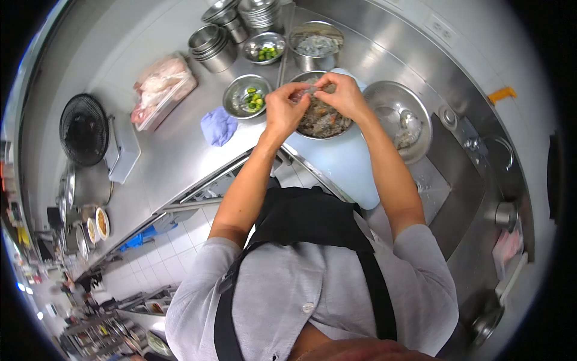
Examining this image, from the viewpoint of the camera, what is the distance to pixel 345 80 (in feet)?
1.051

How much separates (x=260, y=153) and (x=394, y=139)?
435 millimetres

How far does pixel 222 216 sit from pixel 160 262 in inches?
82.64

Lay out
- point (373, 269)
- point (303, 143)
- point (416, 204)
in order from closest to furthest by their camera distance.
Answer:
point (373, 269) → point (416, 204) → point (303, 143)

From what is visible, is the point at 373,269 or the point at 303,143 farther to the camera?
the point at 303,143

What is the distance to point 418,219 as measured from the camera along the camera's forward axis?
283 mm

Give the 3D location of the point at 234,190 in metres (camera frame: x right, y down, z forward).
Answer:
(-0.094, 0.025, 0.377)

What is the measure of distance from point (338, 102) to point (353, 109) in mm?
35

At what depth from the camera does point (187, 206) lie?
38.38 inches

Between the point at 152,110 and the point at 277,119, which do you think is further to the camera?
the point at 152,110

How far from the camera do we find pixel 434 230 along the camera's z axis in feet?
2.442

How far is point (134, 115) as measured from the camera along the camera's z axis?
59.0 centimetres

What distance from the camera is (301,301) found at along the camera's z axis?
162mm

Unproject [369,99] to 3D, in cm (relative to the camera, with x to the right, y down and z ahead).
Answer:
(27.2, -23.7, 47.2)

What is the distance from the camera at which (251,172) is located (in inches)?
14.77

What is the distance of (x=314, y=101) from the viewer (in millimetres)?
445

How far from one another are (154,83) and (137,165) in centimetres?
44.6

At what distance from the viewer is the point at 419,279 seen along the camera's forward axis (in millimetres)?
159

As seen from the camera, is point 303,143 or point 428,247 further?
point 303,143

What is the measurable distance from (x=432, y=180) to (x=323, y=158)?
28.14 inches

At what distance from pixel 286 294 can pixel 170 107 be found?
2.742ft

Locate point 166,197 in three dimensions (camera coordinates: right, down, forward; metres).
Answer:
(-0.506, 0.087, 0.708)

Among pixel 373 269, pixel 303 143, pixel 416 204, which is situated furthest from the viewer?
pixel 303 143
